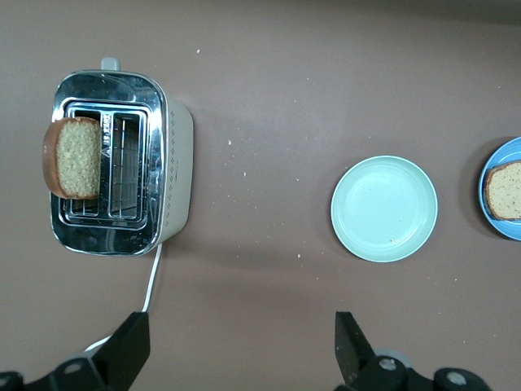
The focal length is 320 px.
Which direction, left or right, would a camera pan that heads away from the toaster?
right
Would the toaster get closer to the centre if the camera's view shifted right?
no
